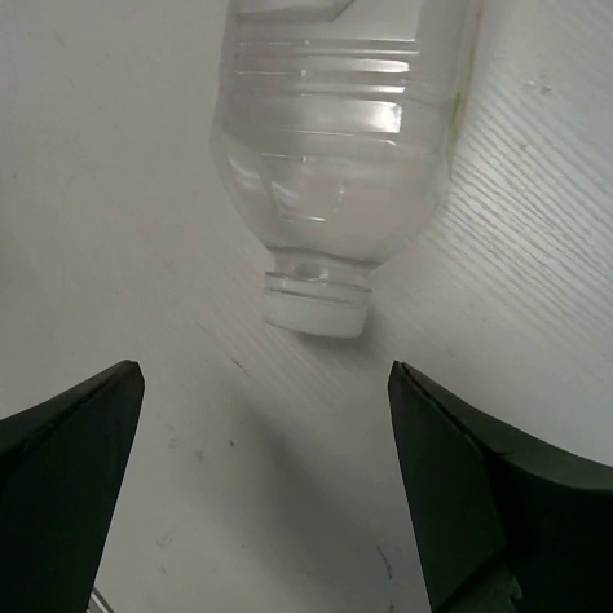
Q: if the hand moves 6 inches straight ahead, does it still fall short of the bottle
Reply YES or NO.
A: NO
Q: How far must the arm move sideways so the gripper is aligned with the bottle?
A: Close to 1.4 inches to the right.
